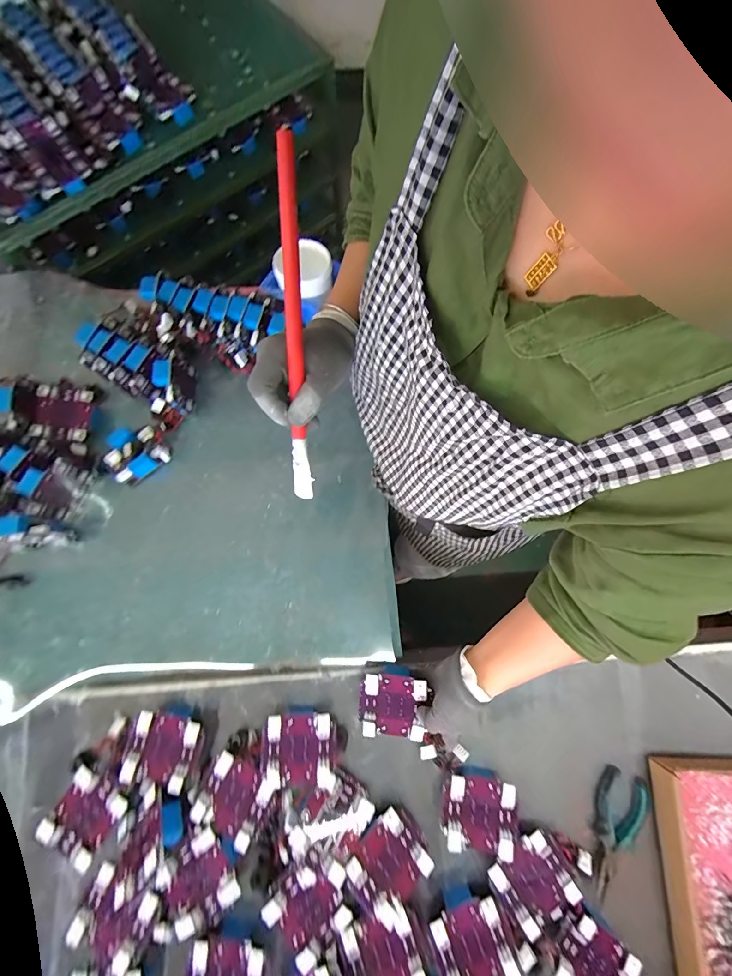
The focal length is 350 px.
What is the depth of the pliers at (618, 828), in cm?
47.7
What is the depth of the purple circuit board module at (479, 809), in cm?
47.2
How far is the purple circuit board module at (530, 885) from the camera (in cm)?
45.3
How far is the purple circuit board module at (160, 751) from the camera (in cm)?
48.1
